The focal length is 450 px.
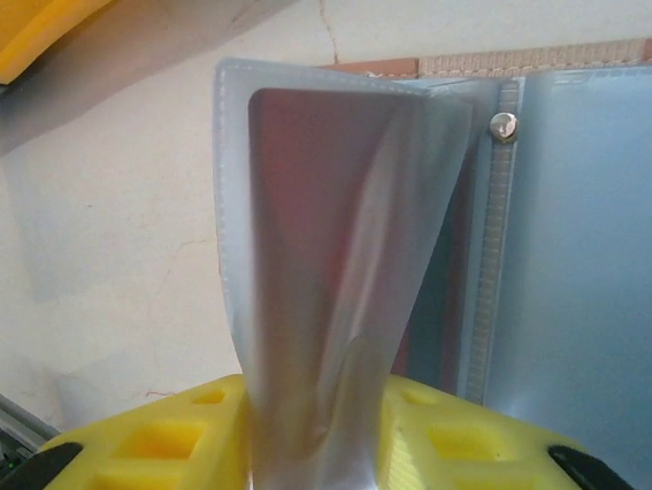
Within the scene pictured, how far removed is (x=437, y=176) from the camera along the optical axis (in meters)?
0.10

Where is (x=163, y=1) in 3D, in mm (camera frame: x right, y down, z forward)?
(-60, -90, 161)

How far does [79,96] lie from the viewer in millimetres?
215

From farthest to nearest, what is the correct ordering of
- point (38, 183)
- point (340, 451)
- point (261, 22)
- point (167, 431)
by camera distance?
point (38, 183)
point (261, 22)
point (340, 451)
point (167, 431)

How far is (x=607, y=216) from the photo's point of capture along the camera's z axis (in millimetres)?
92

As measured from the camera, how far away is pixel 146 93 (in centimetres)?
17.9

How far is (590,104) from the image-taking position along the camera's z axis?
89 mm

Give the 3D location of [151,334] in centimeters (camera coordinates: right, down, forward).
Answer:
(-8.6, 4.4, 21.9)

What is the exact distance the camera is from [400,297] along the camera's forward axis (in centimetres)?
9.8

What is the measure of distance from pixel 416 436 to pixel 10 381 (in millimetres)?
472

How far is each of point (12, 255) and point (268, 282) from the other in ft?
1.11

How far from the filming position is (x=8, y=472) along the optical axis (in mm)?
430

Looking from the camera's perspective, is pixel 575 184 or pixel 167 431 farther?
pixel 575 184

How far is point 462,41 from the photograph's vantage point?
0.10 metres

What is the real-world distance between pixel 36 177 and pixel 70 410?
168mm

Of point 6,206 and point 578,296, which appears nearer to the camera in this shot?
point 578,296

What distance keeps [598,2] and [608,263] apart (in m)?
0.05
